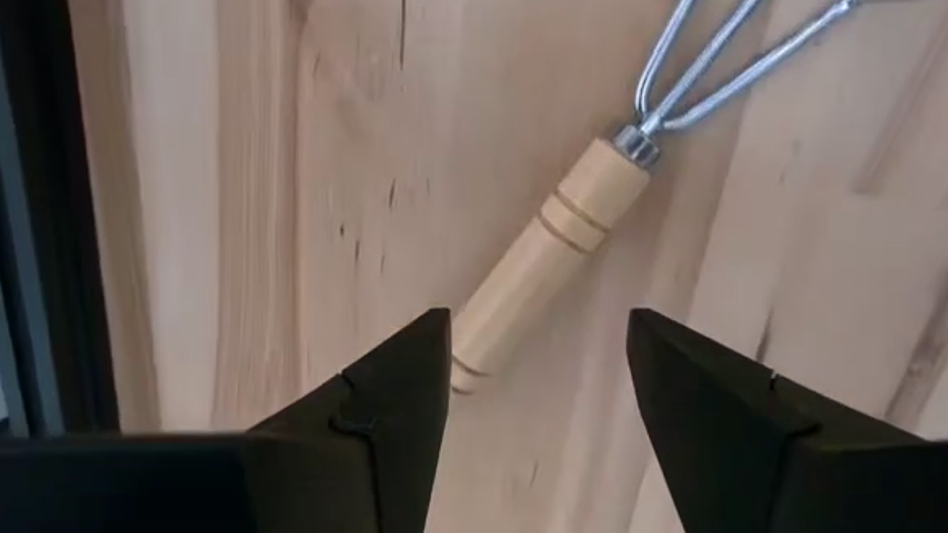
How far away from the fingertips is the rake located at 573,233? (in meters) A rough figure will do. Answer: Around 0.03 m, I'd say.
